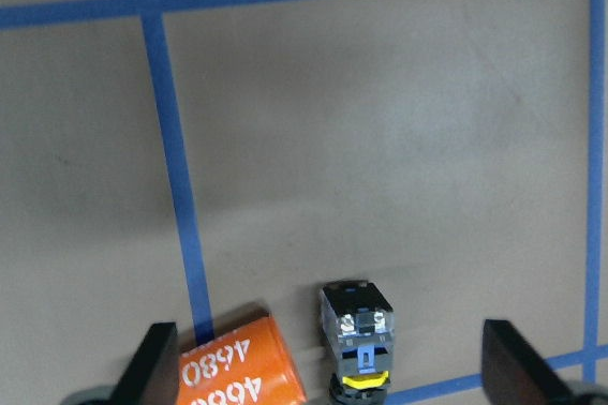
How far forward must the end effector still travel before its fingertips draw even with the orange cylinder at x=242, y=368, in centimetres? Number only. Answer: 6.4
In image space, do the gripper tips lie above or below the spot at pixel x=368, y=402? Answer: above
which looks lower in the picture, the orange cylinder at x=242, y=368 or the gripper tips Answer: the orange cylinder at x=242, y=368
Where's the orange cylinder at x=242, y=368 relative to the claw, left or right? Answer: left
